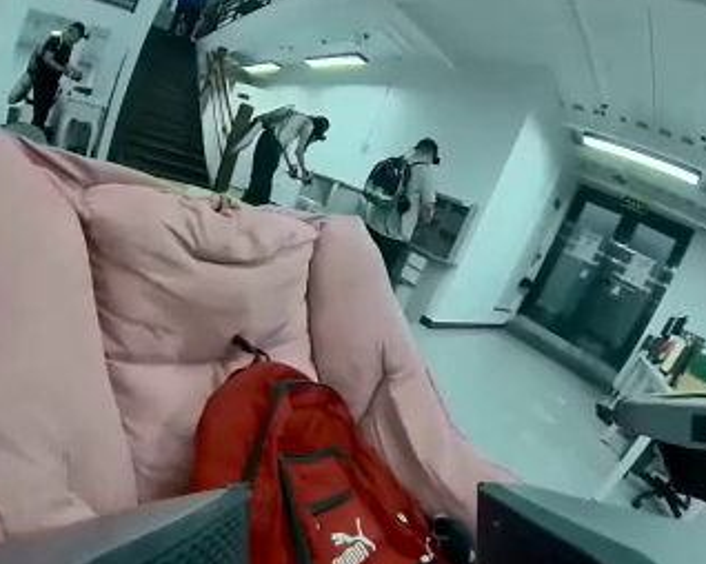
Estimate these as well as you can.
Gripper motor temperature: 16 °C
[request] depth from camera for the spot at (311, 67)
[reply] Approx. 5.08 m
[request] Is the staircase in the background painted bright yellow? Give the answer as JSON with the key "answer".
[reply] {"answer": "no"}
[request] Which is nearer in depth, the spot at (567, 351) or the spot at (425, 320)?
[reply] The spot at (425, 320)
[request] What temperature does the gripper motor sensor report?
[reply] The gripper motor sensor reports 16 °C.
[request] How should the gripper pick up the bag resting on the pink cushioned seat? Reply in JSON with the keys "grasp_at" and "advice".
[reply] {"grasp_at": "top loop", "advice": "Close firmly on the loop and lift slowly straight up, since the soft bag may sag or swing."}
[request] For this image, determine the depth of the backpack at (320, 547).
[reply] Approx. 0.30 m
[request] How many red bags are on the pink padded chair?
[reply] There is one red bag on the pink padded chair.
